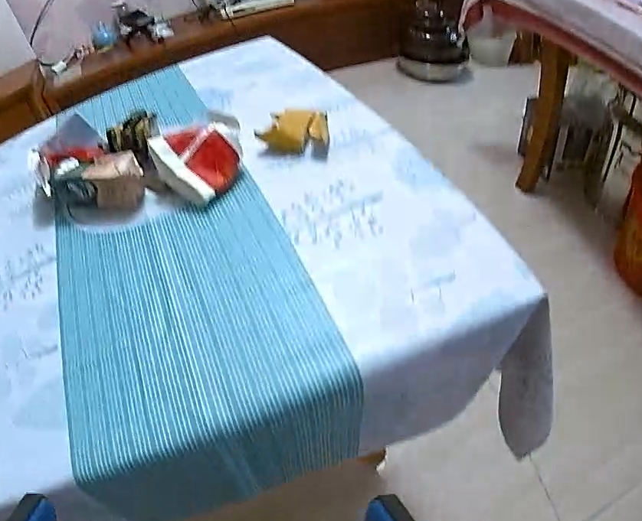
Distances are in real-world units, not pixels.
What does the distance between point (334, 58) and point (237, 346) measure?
2.000 meters

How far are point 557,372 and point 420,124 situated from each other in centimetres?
108.2

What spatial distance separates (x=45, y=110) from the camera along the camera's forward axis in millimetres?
1571

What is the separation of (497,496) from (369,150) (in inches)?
29.49

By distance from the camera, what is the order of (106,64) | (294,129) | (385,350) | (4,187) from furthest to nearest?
(106,64)
(4,187)
(294,129)
(385,350)

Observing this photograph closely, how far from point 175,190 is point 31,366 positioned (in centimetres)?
23.3

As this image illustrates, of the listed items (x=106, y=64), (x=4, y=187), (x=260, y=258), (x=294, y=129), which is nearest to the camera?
(x=260, y=258)

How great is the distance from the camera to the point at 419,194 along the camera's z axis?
1.514 ft

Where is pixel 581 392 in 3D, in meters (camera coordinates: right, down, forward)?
(0.656, 0.271, 0.994)

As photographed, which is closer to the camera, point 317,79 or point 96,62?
point 317,79

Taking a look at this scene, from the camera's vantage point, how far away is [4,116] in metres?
1.462

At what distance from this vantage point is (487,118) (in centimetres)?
180.9

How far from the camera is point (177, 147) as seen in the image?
468 mm

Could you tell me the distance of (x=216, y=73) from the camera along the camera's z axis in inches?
27.76

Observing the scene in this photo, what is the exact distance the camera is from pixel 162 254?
0.431 metres

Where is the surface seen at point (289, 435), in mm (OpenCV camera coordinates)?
(-21, 133, 339)

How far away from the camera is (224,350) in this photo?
35.2 cm

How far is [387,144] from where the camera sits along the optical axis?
52.4cm

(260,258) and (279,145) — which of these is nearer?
(260,258)

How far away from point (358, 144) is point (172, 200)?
215 mm

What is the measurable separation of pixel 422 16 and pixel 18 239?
197.0cm

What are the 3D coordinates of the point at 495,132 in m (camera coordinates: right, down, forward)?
(0.701, -0.529, 1.730)
